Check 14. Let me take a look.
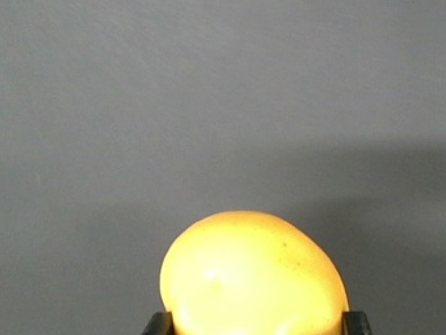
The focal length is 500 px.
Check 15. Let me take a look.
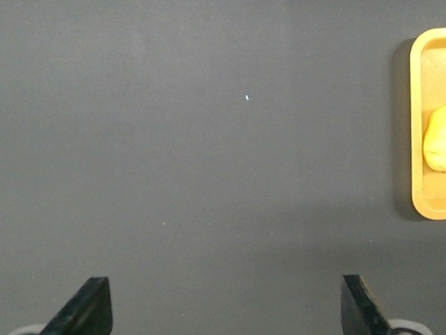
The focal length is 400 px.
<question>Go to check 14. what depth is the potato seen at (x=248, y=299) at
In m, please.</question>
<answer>0.140 m</answer>
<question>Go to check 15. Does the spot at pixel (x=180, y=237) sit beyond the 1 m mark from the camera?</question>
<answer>No</answer>
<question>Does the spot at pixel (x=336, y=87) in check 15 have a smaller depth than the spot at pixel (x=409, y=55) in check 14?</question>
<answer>No</answer>
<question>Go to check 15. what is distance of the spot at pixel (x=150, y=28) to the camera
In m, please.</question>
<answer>0.551 m</answer>
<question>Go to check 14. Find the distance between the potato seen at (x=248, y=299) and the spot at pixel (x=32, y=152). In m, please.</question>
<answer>0.185 m</answer>
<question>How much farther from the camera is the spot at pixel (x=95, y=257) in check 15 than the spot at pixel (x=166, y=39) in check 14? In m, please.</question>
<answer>0.345 m</answer>
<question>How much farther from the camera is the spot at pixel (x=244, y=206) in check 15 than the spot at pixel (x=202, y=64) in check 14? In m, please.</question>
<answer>0.319 m</answer>
